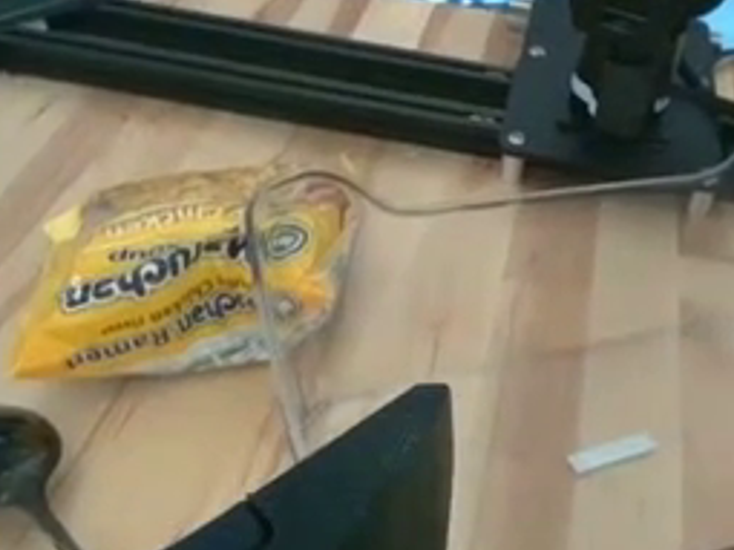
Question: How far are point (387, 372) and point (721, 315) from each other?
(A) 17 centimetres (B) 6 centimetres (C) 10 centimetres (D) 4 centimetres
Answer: (A) 17 centimetres

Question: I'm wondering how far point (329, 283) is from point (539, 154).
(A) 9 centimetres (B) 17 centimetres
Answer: (B) 17 centimetres

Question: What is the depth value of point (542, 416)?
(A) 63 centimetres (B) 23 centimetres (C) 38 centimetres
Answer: (C) 38 centimetres

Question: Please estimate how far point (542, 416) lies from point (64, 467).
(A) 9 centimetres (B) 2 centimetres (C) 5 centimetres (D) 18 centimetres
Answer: (D) 18 centimetres

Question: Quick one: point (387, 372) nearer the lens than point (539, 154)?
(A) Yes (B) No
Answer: (A) Yes

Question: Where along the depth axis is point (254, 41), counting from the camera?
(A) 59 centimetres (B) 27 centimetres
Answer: (A) 59 centimetres

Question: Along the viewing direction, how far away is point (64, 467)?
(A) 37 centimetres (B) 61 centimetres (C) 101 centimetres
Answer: (A) 37 centimetres

